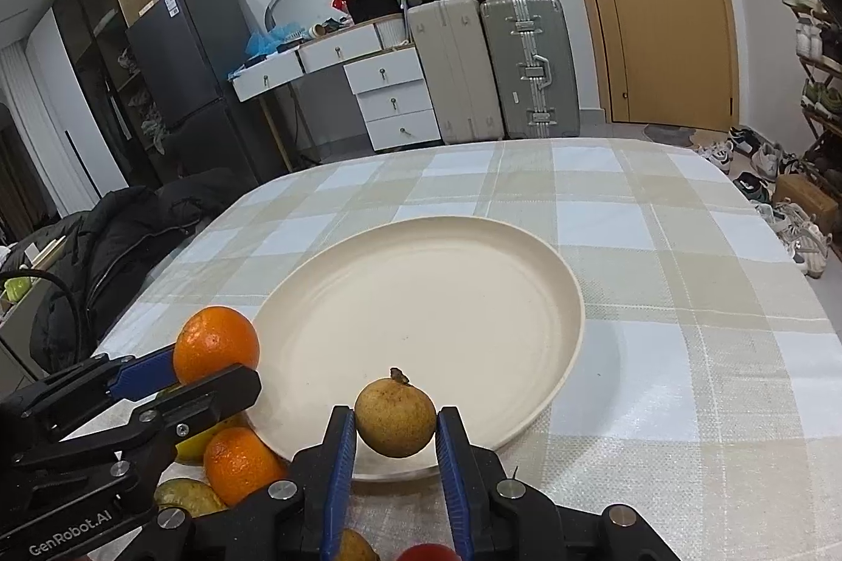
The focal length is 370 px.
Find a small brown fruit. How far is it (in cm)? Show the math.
Pixel: (395, 414)
Edge pixels: (365, 388), (423, 447)
Size in the image = √((423 - 365)² + (447 - 388)²) = 83 px
True size ≈ 2.8 cm
Depth = focal length · true size / size in the image = 370 · 2.8 / 83 = 12.5 cm
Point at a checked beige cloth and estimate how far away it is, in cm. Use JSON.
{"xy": [709, 406], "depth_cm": 13.8}
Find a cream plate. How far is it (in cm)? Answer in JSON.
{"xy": [469, 304], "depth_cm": 23.3}
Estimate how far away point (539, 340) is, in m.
0.196
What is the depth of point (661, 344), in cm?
17.3
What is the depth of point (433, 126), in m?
1.854
